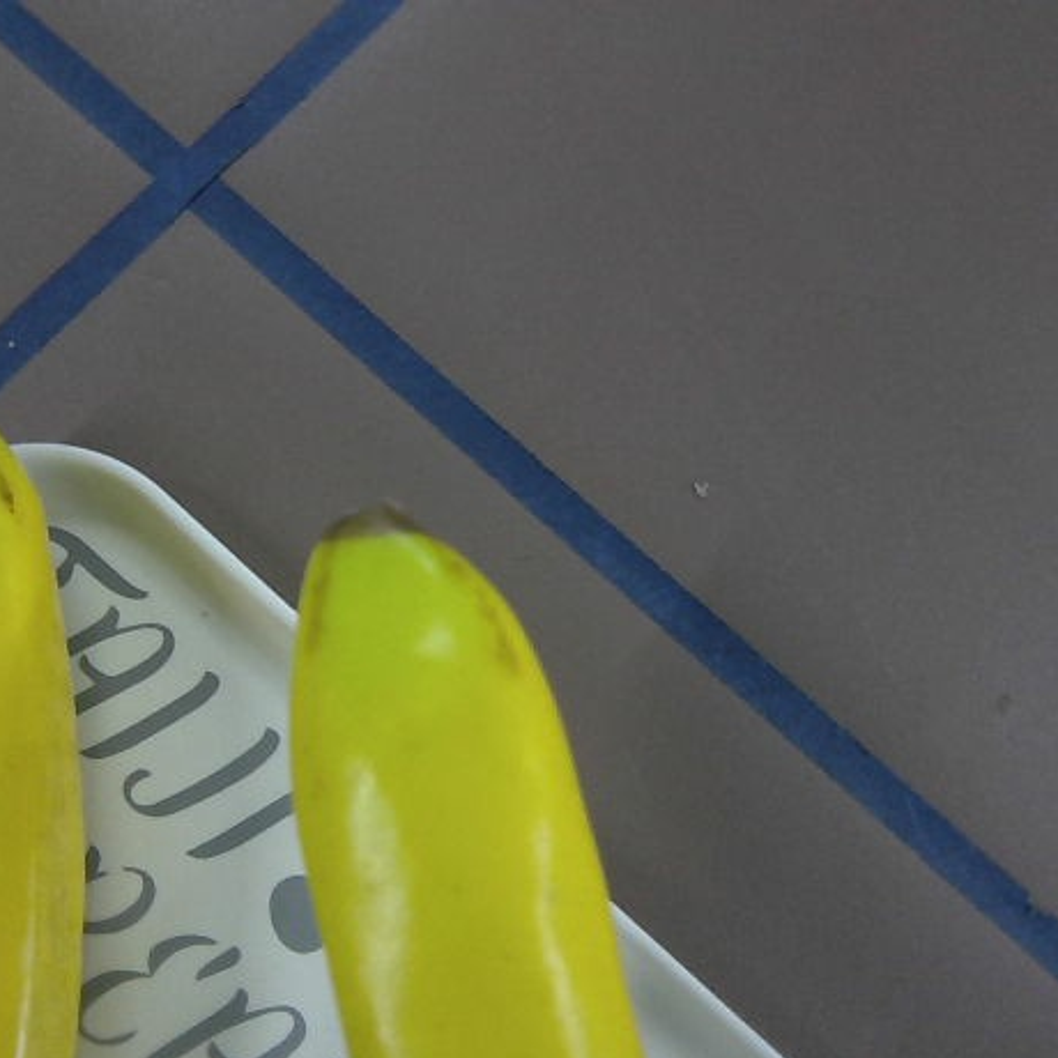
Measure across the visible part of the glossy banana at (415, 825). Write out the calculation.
Actual size ≈ 4.0 cm
Opposite edges: (305, 850), (577, 791)
Size in pixels = sqrt((577 - 305)^2 + (850 - 791)^2) = 278 px
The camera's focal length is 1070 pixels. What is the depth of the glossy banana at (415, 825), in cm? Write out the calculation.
Distance from the camera = focal length * actual size / size in pixels = 1070 * 4.0 / 278 = 15.4 cm
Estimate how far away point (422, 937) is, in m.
0.14
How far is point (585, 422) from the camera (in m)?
0.23
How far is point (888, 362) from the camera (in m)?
0.24
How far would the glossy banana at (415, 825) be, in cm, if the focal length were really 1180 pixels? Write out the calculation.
Distance from the camera = focal length * actual size / size in pixels = 1180 * 4.0 / 278 = 17.0 cm
